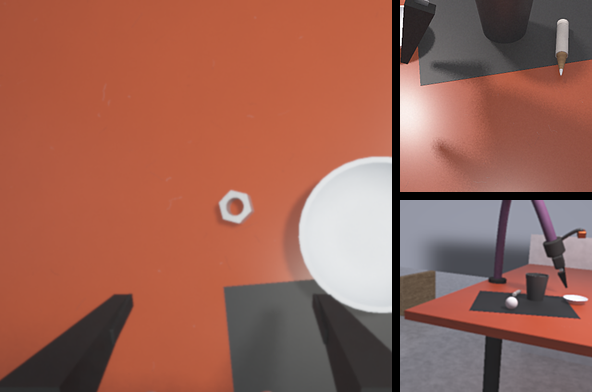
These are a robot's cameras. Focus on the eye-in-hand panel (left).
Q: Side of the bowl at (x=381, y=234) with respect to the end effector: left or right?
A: right
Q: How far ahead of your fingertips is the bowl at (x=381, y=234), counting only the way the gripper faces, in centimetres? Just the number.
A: 4.7
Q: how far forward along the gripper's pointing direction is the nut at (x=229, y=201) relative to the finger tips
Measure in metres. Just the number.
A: 0.074
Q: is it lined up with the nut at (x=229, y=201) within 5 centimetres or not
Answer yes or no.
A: Yes.
